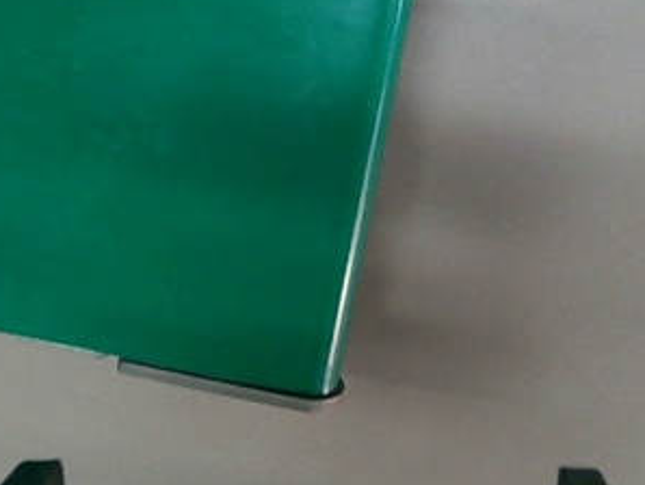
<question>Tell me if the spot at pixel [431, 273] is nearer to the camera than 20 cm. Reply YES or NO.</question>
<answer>NO</answer>
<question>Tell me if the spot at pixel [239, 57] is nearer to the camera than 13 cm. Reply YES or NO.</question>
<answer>NO</answer>
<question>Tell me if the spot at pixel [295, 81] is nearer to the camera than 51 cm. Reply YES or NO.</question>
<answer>YES</answer>
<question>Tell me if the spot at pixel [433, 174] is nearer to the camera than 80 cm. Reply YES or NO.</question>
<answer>YES</answer>
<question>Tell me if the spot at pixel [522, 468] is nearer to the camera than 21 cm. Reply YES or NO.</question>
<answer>NO</answer>
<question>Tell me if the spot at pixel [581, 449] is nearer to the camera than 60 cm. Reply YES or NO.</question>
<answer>YES</answer>
